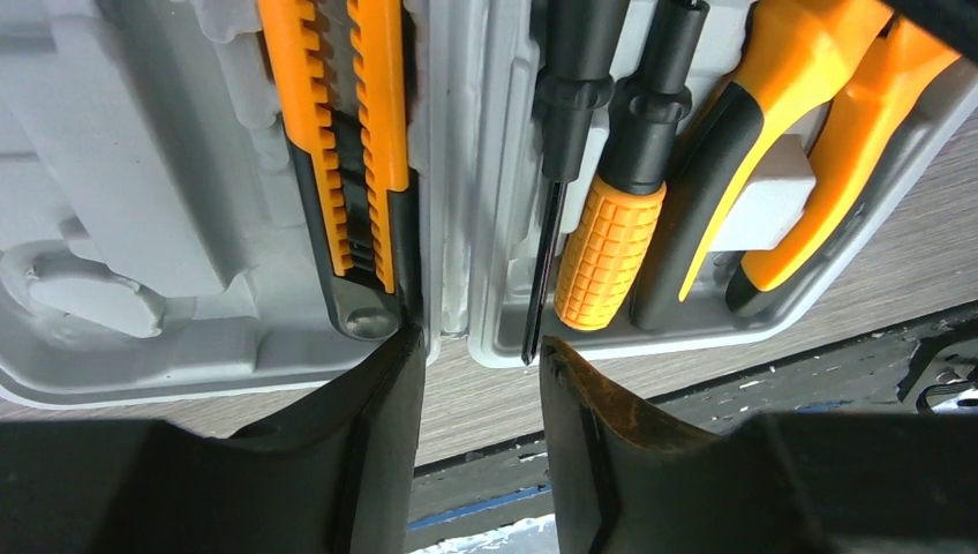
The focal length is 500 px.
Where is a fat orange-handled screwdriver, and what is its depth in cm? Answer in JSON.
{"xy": [606, 247], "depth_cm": 13.2}
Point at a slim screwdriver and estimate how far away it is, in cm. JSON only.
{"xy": [576, 85], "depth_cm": 9.7}
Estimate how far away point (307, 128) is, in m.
0.097
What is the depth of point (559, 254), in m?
0.149
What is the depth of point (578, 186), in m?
0.123
